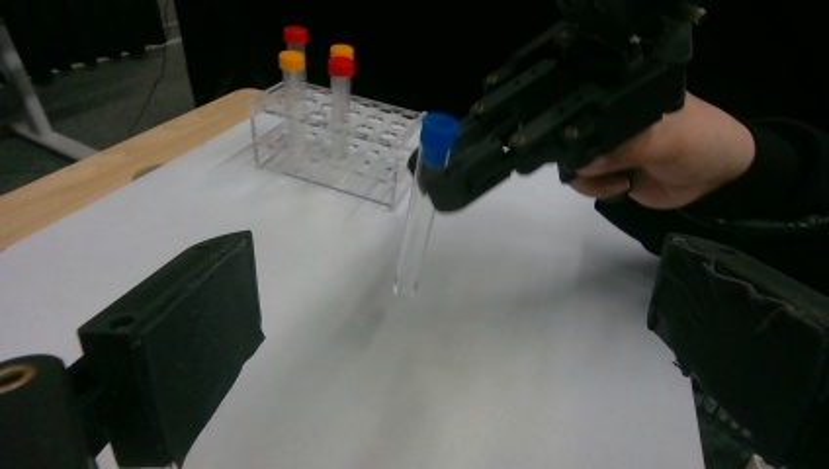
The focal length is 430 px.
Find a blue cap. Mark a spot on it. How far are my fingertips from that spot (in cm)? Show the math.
Where the fingertips would meet: at (450, 263), depth ≈ 11.4 cm
Blue cap: at (440, 126), depth ≈ 18.9 cm
Ahead = object depth - fingertip depth = 18.9 - 11.4 = 7.5 cm
Right of the fingertips ≈ 0.2 cm
Down from the fingertips ≈ -5.6 cm
Straight-line distance = sqrt(ahead^2 + right^2 + down^2) = sqrt(7.5^2 + 0.2^2 + (-5.6)^2) = 9.4 cm
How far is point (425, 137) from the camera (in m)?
0.188
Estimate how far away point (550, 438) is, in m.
0.258
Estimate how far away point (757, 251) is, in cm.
27.9
